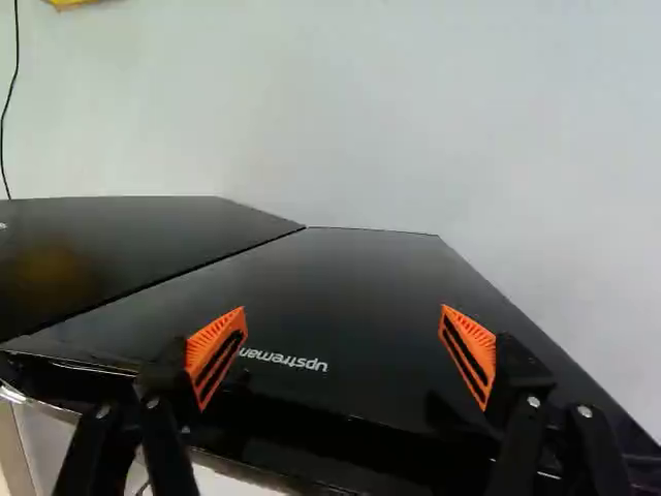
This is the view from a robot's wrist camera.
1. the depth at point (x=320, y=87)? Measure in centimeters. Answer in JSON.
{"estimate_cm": 81.6}
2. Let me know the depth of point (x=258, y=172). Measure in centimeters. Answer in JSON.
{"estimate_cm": 93.1}
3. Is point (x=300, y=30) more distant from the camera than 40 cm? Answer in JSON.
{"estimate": true}
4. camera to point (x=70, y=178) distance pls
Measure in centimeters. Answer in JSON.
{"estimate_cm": 112.7}
